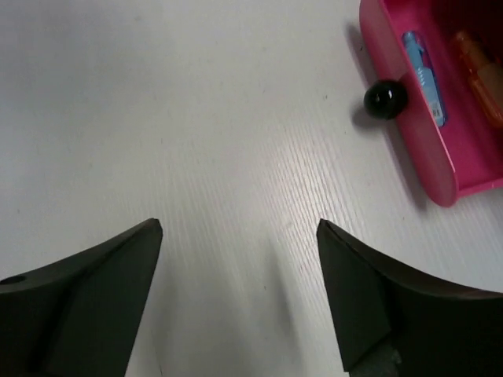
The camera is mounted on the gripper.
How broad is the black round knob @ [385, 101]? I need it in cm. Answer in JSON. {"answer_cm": 3.0}
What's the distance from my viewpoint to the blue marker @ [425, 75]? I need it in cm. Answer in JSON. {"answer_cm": 23.6}
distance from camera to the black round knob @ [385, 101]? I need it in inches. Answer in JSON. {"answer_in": 8.8}
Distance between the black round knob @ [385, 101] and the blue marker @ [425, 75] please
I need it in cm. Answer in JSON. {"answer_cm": 4.5}
